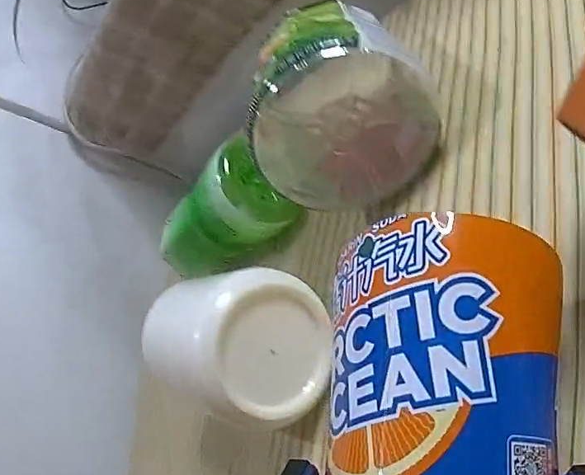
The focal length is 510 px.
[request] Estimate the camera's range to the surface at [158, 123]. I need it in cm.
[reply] 56
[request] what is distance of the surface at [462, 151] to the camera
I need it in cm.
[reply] 20
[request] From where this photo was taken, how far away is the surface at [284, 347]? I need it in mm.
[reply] 212
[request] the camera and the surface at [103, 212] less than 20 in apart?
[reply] no
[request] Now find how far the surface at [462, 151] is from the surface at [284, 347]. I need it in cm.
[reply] 11
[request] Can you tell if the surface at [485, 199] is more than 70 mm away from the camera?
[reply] yes
